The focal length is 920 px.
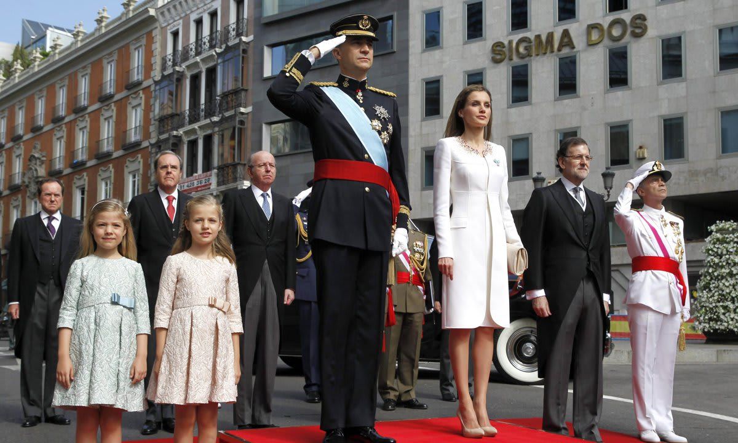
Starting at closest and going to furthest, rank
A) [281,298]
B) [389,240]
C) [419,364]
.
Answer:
[389,240] → [281,298] → [419,364]

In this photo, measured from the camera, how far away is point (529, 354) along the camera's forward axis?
36.8 feet

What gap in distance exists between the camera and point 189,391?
534 cm

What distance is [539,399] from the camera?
32.0ft

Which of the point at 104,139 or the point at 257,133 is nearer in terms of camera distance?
the point at 257,133

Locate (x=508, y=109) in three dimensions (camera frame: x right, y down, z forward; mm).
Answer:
(5460, -4356, 35844)

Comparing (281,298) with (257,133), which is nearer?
(281,298)

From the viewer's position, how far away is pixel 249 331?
7.21 m

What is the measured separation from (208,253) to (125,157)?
48.0 meters

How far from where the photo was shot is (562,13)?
35031 millimetres

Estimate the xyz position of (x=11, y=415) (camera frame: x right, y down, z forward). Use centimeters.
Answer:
(-340, 185, 873)

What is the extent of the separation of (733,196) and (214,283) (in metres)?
29.8

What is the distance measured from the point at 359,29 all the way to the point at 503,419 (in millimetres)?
3258

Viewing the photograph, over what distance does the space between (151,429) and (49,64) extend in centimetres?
5770

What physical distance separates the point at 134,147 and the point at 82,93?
8.41 metres

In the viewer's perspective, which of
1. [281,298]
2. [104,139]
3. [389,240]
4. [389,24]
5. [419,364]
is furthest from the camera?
[104,139]

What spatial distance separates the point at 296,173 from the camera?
4100 cm

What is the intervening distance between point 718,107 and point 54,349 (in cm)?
2780

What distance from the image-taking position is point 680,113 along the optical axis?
32062 millimetres

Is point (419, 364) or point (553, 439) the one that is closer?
point (553, 439)

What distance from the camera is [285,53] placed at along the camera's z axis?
139 ft

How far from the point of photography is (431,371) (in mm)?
13734

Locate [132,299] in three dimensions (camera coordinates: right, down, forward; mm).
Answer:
(-1444, 479, 5609)
